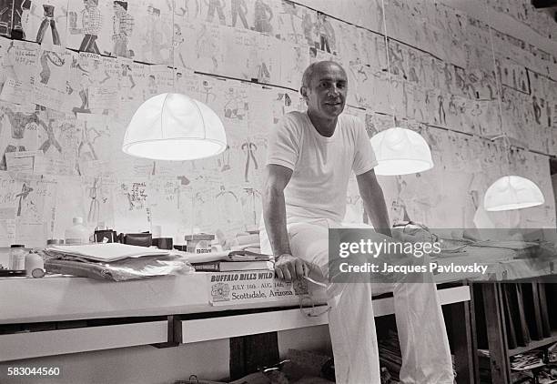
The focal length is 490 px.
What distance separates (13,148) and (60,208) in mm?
342

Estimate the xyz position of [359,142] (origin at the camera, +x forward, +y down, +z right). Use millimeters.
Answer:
(2346, -239, 388)

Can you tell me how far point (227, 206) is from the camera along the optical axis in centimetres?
286

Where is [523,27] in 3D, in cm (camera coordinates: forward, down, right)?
(536, -181, 270)

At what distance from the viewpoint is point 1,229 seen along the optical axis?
216 centimetres

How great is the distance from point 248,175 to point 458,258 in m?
1.29

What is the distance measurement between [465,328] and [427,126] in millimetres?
2193

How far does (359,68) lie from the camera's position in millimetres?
3732

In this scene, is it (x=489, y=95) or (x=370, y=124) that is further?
(x=489, y=95)

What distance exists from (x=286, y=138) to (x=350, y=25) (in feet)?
6.63

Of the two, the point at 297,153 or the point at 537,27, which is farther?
the point at 537,27

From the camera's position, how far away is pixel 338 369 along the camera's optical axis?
5.47 feet

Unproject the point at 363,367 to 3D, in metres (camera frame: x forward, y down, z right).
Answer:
(1.64, 0.59, 0.29)

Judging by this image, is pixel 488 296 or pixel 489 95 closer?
pixel 488 296

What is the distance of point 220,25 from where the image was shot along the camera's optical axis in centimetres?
300

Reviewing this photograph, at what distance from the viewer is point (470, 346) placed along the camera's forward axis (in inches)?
97.3

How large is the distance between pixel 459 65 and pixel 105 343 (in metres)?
4.32

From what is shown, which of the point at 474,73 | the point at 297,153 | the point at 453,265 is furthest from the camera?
the point at 474,73

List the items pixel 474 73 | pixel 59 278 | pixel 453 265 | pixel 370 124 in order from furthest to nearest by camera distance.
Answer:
pixel 474 73 > pixel 370 124 > pixel 453 265 > pixel 59 278

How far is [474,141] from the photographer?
4.68m

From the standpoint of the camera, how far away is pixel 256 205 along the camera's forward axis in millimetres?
2986

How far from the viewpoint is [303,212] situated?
83.3 inches

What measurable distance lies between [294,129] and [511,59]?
4224 mm
